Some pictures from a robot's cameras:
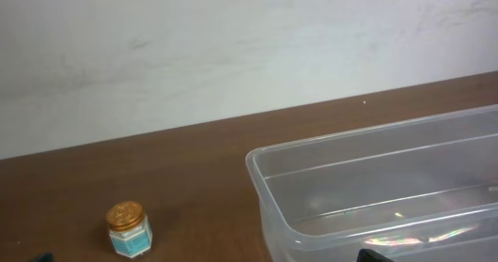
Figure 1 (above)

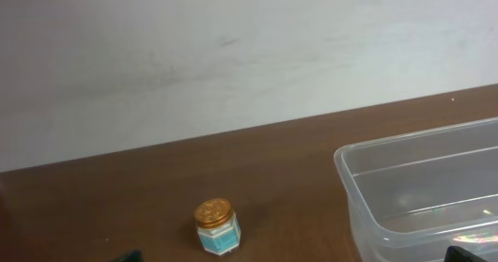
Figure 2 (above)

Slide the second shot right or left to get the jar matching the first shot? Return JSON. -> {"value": "left"}
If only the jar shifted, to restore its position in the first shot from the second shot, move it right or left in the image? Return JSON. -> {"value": "left"}
